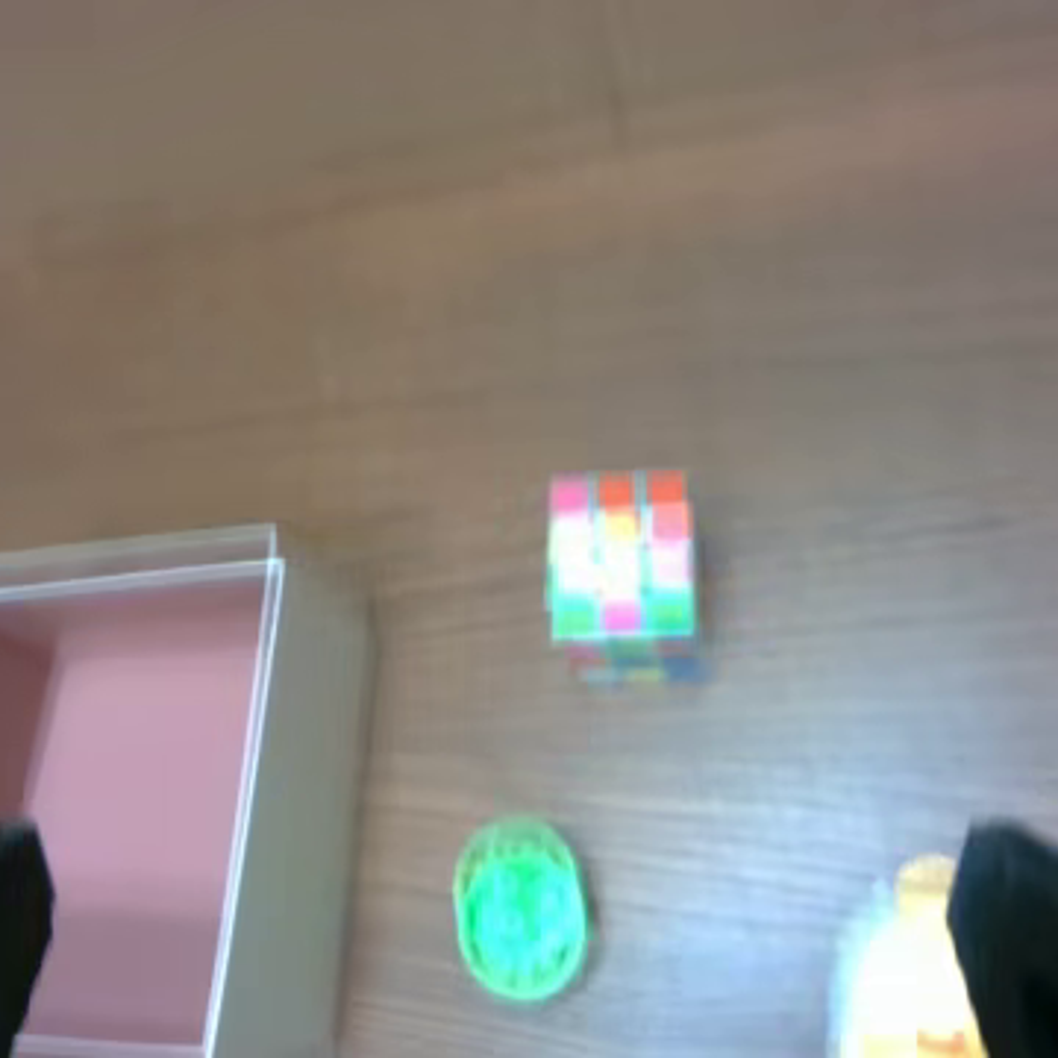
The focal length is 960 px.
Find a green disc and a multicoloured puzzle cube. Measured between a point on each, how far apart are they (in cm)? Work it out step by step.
Green disc: at (515, 868), depth ≈ 37.2 cm
Multicoloured puzzle cube: at (621, 553), depth ≈ 37.6 cm
Gap across the image ≈ 13.0 cm
Depth gap = 37.6 - 37.2 = 0.4 cm
Straight-line distance = sqrt(gap across the image^2 + depth gap^2) = sqrt(13.0^2 + 0.4^2) = 13.0 cm
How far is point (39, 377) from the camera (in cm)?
63.3
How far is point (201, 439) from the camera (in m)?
0.559
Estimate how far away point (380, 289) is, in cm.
56.2
